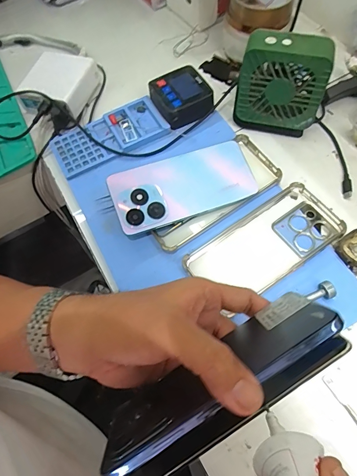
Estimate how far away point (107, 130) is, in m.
0.45
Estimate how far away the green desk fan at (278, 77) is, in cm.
41.6
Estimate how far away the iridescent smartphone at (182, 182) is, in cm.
39.0
